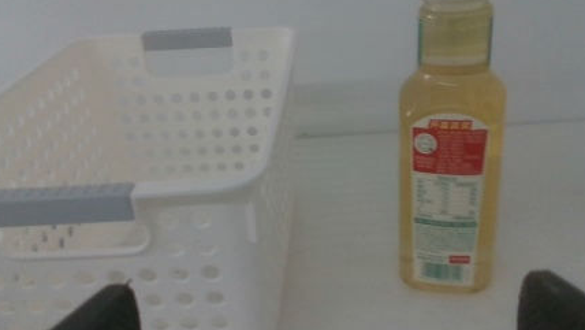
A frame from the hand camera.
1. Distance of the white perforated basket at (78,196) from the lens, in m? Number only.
0.259
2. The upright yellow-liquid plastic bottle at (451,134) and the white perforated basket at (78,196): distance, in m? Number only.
0.195
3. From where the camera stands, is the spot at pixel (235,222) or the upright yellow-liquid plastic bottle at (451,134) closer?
spot at pixel (235,222)
